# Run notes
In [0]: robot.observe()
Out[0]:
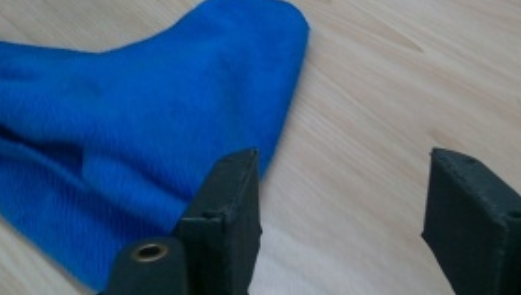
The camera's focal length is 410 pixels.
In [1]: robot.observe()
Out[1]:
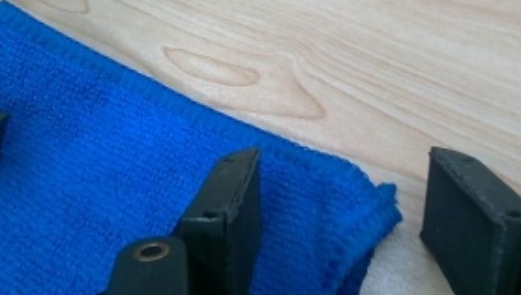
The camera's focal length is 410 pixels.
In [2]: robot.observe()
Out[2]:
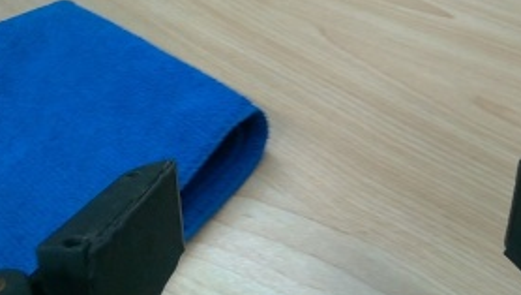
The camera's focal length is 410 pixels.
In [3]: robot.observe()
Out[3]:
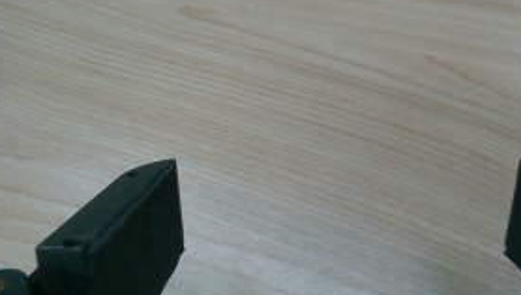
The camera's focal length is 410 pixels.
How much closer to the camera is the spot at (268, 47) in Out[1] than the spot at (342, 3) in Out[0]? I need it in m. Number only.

0.135

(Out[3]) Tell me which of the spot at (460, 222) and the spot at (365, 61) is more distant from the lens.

spot at (365, 61)

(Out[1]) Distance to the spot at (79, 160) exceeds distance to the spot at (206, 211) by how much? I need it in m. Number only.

0.040

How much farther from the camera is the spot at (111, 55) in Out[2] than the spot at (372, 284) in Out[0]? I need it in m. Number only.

0.032

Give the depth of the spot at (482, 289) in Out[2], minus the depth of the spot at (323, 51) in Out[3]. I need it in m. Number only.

-0.040

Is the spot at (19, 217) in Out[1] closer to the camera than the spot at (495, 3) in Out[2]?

Yes.

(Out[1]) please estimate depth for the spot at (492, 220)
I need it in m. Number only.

0.064

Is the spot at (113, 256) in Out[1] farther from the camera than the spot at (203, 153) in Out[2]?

No.

